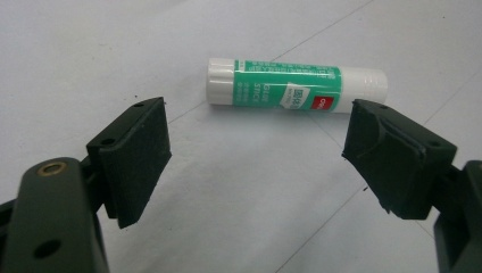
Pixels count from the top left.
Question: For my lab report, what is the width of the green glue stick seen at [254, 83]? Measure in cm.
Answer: About 2.4 centimetres across.

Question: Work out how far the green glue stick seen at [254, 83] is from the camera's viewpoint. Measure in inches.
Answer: Approximately 5.0 inches.

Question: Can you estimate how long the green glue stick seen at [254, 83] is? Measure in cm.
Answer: Best guess, 9.5 centimetres.

